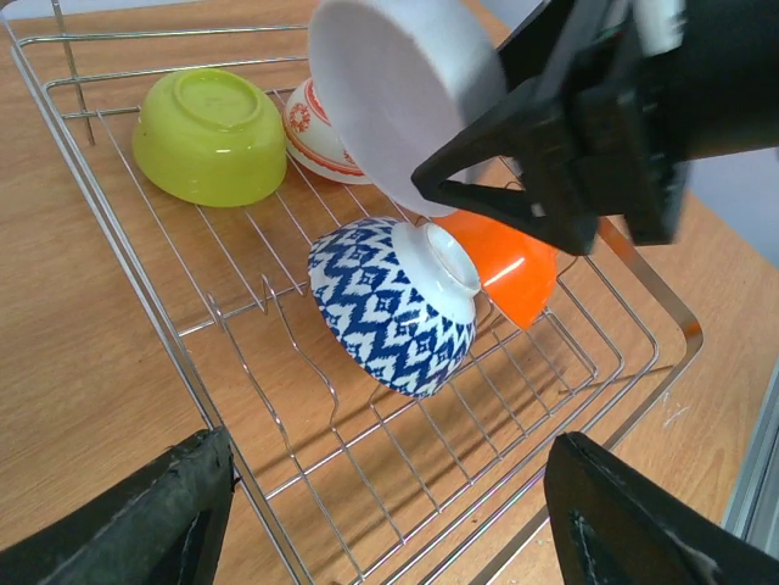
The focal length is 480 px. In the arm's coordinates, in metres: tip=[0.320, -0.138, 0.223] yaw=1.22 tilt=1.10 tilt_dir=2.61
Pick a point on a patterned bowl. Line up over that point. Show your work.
Patterned bowl: at (393, 283)
Spot straight below the gripper: (256, 561)
Error right in the image ≈ 0.034 m
Error up in the image ≈ 0.114 m
Image right, in the arm's axes = (cos(yaw), sin(yaw)) = (cos(1.22), sin(1.22)) = (0.344, 0.939)
Image up, in the arm's axes = (-sin(yaw), cos(yaw)) = (-0.939, 0.344)
Move = error right × image right + error up × image up = 0.034 × (0.344, 0.939) + 0.114 × (-0.939, 0.344) = (-0.095, 0.071) m
Target = tip + move = (0.320, -0.138) + (-0.095, 0.071) = (0.225, -0.067) m
Length of the move = √((-0.095)² + 0.071²) = 0.119 m
Lined up already (within 0.02 m)? 0.119 ≥ 0.02, so no
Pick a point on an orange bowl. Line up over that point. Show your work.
Orange bowl: at (515, 265)
Spot straight below the gripper: (256, 561)
Error right in the image ≈ 0.124 m
Error up in the image ≈ 0.165 m
Image right, in the arm's axes = (cos(yaw), sin(yaw)) = (cos(1.22), sin(1.22)) = (0.344, 0.939)
Image up, in the arm's axes = (-sin(yaw), cos(yaw)) = (-0.939, 0.344)
Move = error right × image right + error up × image up = 0.124 × (0.344, 0.939) + 0.165 × (-0.939, 0.344) = (-0.112, 0.173) m
Target = tip + move = (0.320, -0.138) + (-0.112, 0.173) = (0.208, 0.035) m
Length of the move = √((-0.112)² + 0.173²) = 0.206 m
Lined up already (within 0.02 m)? 0.206 ≥ 0.02, so no
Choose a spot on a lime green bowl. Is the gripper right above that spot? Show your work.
Lime green bowl: at (209, 146)
Spot straight below the gripper: (256, 561)
Error right in the image ≈ -0.079 m
Error up in the image ≈ 0.232 m
Image right, in the arm's axes = (cos(yaw), sin(yaw)) = (cos(1.22), sin(1.22)) = (0.344, 0.939)
Image up, in the arm's axes = (-sin(yaw), cos(yaw)) = (-0.939, 0.344)
Move = error right × image right + error up × image up = -0.079 × (0.344, 0.939) + 0.232 × (-0.939, 0.344) = (-0.245, 0.006) m
Target = tip + move = (0.320, -0.138) + (-0.245, 0.006) = (0.075, -0.132) m
Length of the move = √((-0.245)² + 0.006²) = 0.245 m
Lined up (within 0.02 m)? 0.245 ≥ 0.02, so no
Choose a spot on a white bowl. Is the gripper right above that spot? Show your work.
White bowl: at (314, 145)
Spot straight below the gripper: (256, 561)
Error right in the image ≈ -0.010 m (measured in the arm's xy plane; from this camera angle, the point appears right of the landing spot)
Error up in the image ≈ 0.286 m
Image right, in the arm's axes = (cos(yaw), sin(yaw)) = (cos(1.22), sin(1.22)) = (0.344, 0.939)
Image up, in the arm's axes = (-sin(yaw), cos(yaw)) = (-0.939, 0.344)
Move = error right × image right + error up × image up = -0.010 × (0.344, 0.939) + 0.286 × (-0.939, 0.344) = (-0.272, 0.089) m
Target = tip + move = (0.320, -0.138) + (-0.272, 0.089) = (0.048, -0.049) m
Length of the move = √((-0.272)² + 0.089²) = 0.286 m
Lined up (within 0.02 m)? 0.286 ≥ 0.02, so no
